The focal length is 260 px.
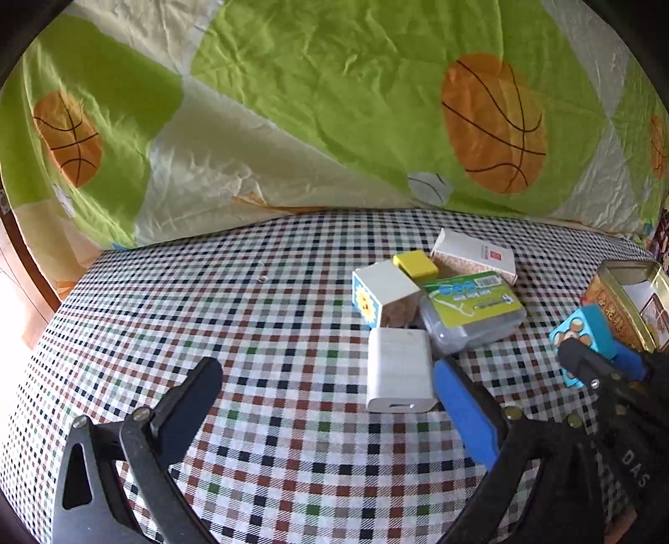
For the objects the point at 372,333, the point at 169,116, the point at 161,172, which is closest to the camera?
the point at 372,333

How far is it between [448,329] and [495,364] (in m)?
0.051

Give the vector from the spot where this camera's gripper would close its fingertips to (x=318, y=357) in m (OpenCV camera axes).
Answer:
(-0.005, 0.012, 0.031)

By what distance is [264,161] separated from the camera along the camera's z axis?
24.3 cm

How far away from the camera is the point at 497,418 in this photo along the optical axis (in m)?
0.061

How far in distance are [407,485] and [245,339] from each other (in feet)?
0.470

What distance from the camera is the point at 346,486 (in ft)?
0.332

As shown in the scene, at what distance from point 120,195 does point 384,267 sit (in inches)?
12.29

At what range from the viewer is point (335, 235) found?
0.879 feet

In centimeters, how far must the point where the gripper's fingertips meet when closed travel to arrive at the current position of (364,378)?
3.7

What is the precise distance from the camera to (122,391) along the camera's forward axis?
0.140 meters

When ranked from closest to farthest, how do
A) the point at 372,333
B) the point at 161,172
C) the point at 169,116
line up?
the point at 372,333
the point at 169,116
the point at 161,172

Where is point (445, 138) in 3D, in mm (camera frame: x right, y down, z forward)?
(116, -144, 201)

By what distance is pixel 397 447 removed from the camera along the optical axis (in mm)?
115

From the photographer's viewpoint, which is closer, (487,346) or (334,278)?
(487,346)

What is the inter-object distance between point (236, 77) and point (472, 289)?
0.272m

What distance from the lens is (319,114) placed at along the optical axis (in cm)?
20.0

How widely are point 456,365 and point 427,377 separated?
33mm

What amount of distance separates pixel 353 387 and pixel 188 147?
0.900ft

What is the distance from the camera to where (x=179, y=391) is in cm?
7.5

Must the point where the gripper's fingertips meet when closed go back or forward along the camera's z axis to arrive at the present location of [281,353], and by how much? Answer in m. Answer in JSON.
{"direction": "forward", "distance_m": 0.035}

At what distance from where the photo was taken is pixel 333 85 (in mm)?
175

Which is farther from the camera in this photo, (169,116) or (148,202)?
(148,202)

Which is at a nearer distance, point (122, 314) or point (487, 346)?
point (487, 346)

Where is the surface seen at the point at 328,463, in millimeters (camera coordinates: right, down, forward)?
(1, 93, 112)

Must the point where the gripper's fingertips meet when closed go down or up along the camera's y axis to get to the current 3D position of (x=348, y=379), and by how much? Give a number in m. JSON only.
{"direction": "down", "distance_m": 0.022}

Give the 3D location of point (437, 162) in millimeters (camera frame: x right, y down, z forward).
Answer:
(113, -127, 223)
